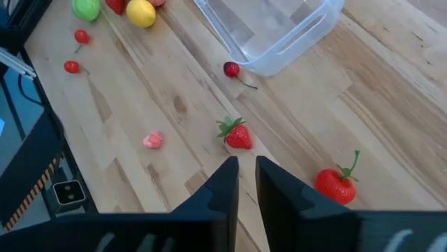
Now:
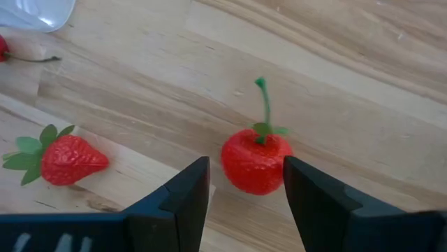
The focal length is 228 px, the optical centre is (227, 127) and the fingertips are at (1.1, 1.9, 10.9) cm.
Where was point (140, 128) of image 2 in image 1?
[277, 140]
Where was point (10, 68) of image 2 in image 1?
[231, 80]
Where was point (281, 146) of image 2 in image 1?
[351, 186]
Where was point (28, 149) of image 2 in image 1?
[228, 123]
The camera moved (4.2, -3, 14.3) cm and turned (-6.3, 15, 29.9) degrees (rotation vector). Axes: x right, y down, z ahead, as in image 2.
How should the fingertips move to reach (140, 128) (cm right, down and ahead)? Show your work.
In image 1: (277, 140)
Lens distortion: small
Corrected for the turn = (277, 140) rotated by (6.3, -15, -29.9) degrees = (213, 105)
Disparity in x = 213 - 140 = 73 px
Pixels from centre = 213 - 227 = -14 px
Depth = (focal length * move right - pixels from centre * move ahead) / disparity = (228 * 4.2 - (-14) * 14.3) / 73 = (957.6 - (-200.2)) / 73 = 1157.8 / 73 = 15.9 cm
Right of the camera = (x - centre x) * depth / focal length = (140 - 227) * 15.9 / 228 = -6.1 cm
Down from the camera = (y - centre y) * depth / focal length = (128 - 127) * 15.9 / 228 = 0.1 cm
Offset = (right, down, depth) - fingertips = (-6.1, 0.1, 15.9) - (1.1, 1.9, 10.9) = (-7.2, -1.8, 5.0) cm
Would closing now pinch that exact spot? no
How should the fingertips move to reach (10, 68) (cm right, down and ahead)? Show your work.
In image 1: (231, 80)
Lens distortion: small
Corrected for the turn = (231, 80) rotated by (6.3, -15, -29.9) degrees = (139, 72)
Disparity in x = 139 - 10 = 129 px
Pixels from centre = 139 - 227 = -88 px
Depth = (focal length * move right - pixels from centre * move ahead) / disparity = (228 * 4.2 - (-88) * 14.3) / 129 = (957.6 - (-1258.4)) / 129 = 2216 / 129 = 17.2 cm
Right of the camera: about -16.6 cm
Down from the camera: about -4.4 cm
Offset = (right, down, depth) - fingertips = (-16.6, -4.4, 17.2) - (1.1, 1.9, 10.9) = (-17.7, -6.3, 6.3) cm
Would closing now pinch that exact spot? no
